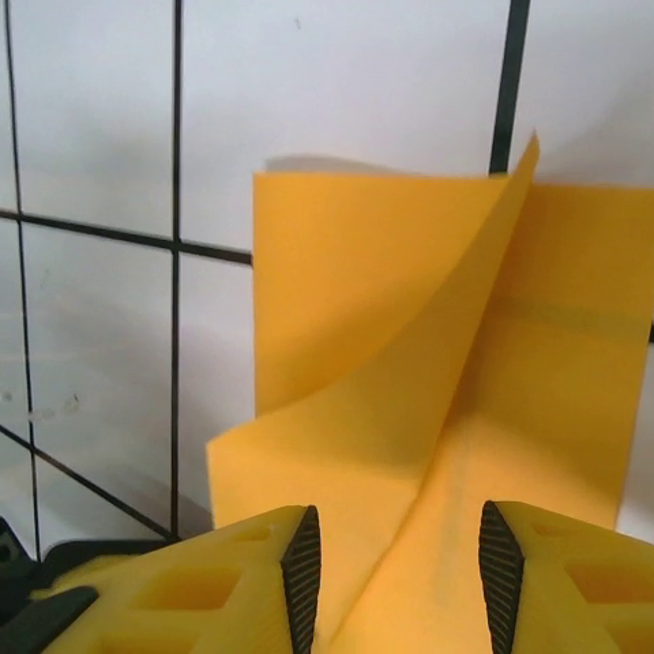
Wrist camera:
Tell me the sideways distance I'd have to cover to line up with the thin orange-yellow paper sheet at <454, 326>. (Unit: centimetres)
right 1.1 cm
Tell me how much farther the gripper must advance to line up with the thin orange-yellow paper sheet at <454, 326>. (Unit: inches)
1.3 in
